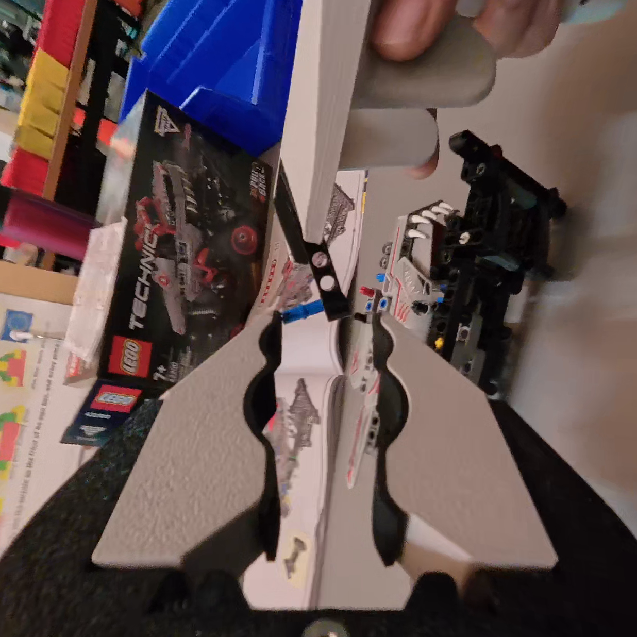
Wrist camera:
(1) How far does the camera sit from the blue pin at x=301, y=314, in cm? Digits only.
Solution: 17.1
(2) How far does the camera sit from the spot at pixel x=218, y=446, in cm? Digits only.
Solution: 8.1
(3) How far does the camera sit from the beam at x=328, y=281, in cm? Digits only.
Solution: 14.4
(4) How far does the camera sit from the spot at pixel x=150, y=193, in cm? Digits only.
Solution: 37.8
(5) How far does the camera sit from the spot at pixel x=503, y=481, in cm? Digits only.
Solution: 7.2
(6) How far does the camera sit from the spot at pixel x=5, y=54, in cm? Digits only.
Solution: 202.5
